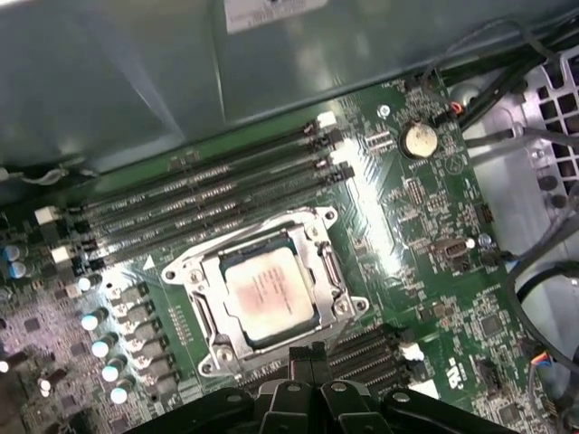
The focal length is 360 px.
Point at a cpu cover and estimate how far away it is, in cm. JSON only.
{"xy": [210, 271], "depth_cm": 19.2}
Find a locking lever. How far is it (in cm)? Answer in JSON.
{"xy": [336, 276], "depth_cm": 20.2}
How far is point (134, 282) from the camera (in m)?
0.192
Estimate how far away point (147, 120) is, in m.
0.148
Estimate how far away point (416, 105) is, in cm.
21.5
